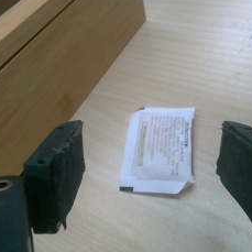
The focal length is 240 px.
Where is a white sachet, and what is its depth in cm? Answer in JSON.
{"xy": [161, 149], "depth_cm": 16.7}
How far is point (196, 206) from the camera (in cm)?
14.6
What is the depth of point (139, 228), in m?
0.146
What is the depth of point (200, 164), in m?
0.161
